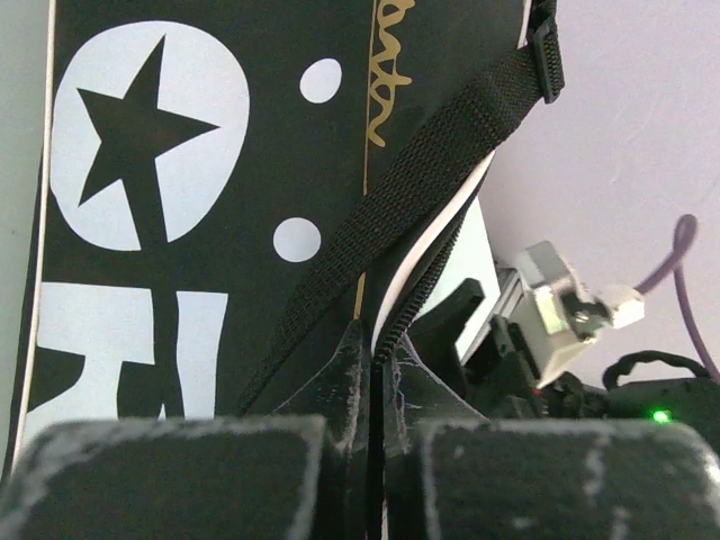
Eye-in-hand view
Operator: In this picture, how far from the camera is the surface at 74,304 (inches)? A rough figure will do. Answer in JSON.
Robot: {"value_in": 9}
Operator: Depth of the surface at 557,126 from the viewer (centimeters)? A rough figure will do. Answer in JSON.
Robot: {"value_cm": 63}
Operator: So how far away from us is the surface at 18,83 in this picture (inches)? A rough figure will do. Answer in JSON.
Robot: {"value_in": 9}
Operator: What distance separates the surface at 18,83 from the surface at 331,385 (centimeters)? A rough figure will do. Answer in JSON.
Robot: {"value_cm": 24}
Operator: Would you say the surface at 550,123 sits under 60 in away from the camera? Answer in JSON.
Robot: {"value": true}
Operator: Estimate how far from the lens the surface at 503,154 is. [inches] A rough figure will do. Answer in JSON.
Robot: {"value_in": 27}
